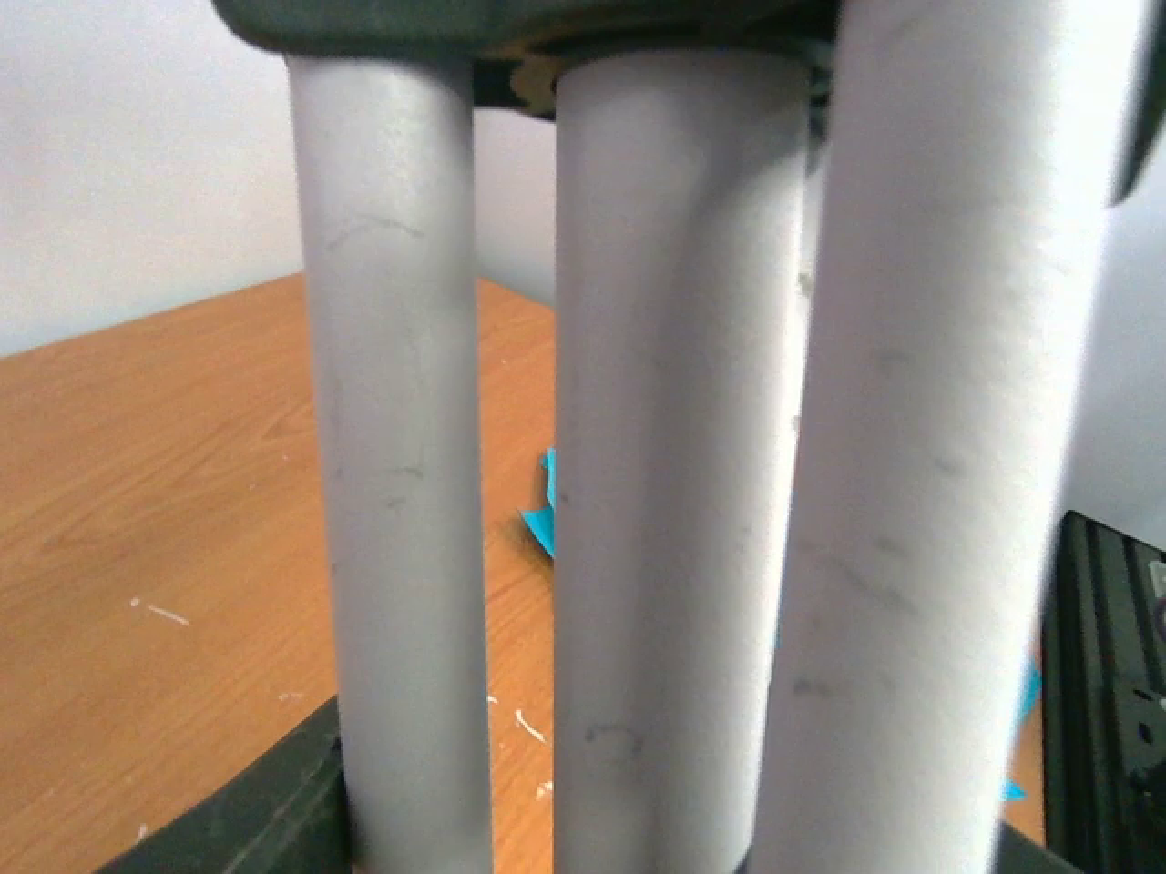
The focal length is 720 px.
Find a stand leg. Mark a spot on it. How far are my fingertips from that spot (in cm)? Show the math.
Where the fingertips would meet: at (587, 699), depth ≈ 9.5 cm
Stand leg: at (383, 128), depth ≈ 5.3 cm
Ahead = object depth − fingertip depth = 5.3 − 9.5 = -4.2 cm
Right of the fingertips ≈ -1.6 cm
Down from the fingertips ≈ -5.8 cm
Total distance = √(ahead² + right² + down²) = √((-4.2)² + (-1.6)² + (-5.8)²) = 7.3 cm
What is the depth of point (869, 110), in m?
0.042
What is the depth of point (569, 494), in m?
0.064
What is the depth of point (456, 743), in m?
0.065
